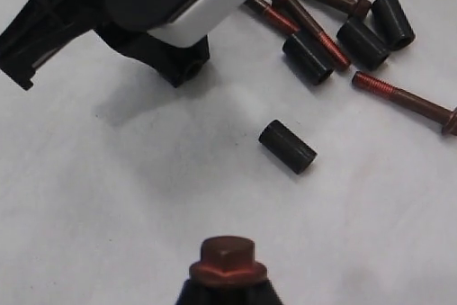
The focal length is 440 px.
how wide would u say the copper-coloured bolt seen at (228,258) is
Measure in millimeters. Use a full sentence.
The copper-coloured bolt seen at (228,258) measures 16 millimeters across.

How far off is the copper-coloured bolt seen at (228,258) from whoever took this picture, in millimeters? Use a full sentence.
From where the picture was taken, the copper-coloured bolt seen at (228,258) is about 103 millimeters away.

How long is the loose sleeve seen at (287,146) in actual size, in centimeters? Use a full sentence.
The true length of the loose sleeve seen at (287,146), not its pixel size, is 3.5 centimeters.

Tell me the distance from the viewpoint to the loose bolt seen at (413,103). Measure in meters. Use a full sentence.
Relative to the camera, the loose bolt seen at (413,103) sits at a depth of 0.279 meters.

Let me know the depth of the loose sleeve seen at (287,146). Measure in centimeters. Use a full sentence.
The camera is separated from the loose sleeve seen at (287,146) by 26.4 centimeters.

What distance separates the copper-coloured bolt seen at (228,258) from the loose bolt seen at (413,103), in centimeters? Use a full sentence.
Between the copper-coloured bolt seen at (228,258) and the loose bolt seen at (413,103), the distance is 22.1 centimeters.

